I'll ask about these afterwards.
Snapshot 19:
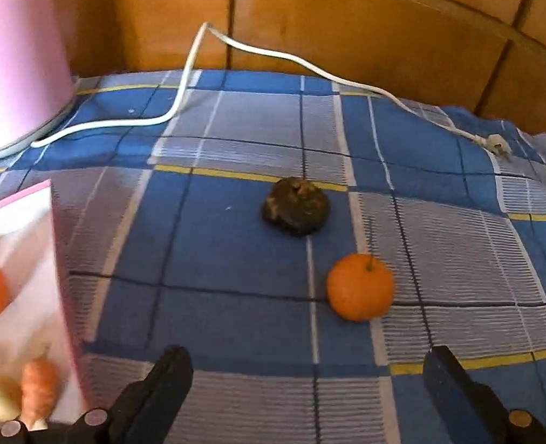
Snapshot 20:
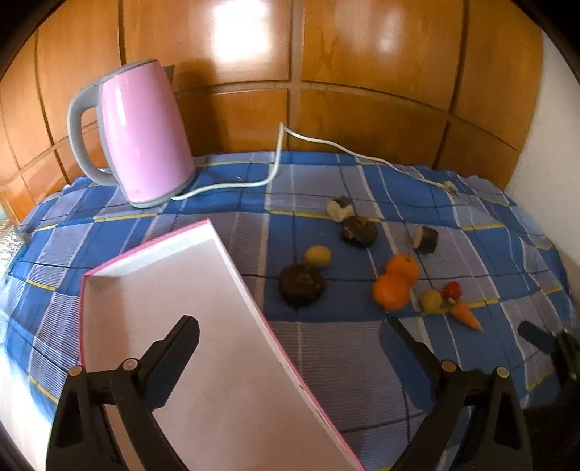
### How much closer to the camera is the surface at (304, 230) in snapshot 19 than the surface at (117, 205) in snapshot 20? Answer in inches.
4.1 inches

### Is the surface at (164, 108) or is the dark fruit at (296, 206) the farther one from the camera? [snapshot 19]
the surface at (164, 108)

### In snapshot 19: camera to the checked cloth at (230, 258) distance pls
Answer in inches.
8.5 inches

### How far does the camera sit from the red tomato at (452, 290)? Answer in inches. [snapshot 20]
8.3 inches

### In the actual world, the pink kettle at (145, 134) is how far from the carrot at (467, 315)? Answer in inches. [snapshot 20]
19.2 inches

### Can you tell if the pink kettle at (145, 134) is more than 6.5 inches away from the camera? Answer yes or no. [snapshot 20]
yes

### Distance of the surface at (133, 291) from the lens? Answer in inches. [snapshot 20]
8.3 inches

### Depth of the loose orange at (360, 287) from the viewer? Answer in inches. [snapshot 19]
6.9 inches

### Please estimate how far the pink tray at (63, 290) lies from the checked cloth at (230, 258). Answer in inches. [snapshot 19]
4.3 inches

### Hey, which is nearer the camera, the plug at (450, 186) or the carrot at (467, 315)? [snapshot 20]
the carrot

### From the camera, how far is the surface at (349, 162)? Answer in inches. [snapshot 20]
16.1 inches

